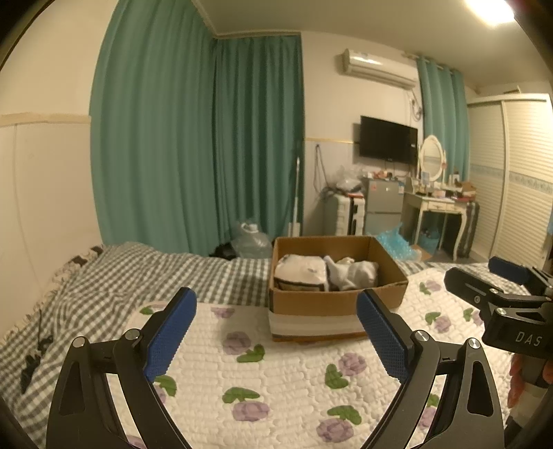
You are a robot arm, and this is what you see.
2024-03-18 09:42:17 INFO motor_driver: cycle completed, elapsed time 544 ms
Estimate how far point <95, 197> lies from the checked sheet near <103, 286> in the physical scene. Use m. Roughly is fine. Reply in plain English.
Straight-line distance, the checked sheet near <103, 286> to point <95, 197>: 0.41 metres.
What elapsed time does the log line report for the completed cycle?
544 ms
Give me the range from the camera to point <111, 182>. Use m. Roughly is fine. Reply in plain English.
Relative to the camera, point <111, 182> sits at a depth of 0.69 metres.
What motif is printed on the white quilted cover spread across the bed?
Purple flowers with green leaves
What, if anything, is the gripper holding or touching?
The gripper is not holding or touching anything.
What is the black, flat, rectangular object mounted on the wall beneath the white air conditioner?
A television
